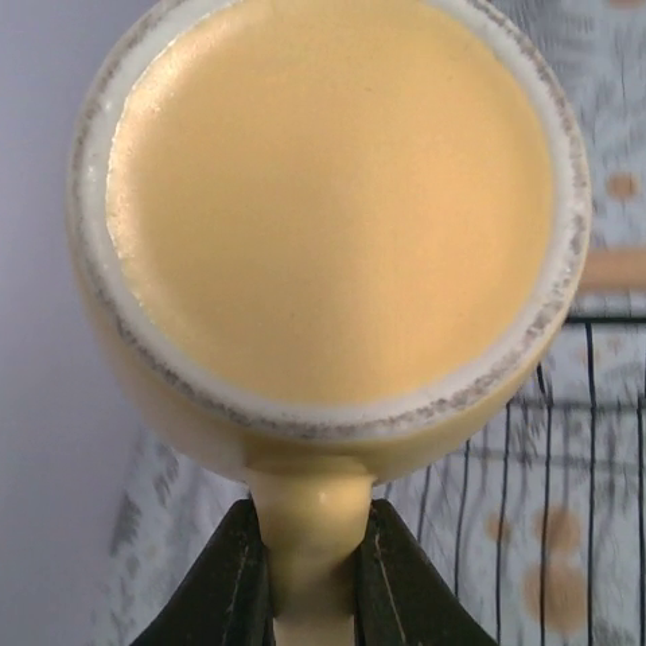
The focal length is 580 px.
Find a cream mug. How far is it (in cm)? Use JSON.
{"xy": [267, 59], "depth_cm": 6.7}
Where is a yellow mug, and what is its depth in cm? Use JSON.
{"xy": [311, 454], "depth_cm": 6.6}
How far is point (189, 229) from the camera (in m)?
0.065
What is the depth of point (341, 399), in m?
0.063
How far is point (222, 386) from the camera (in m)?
0.063
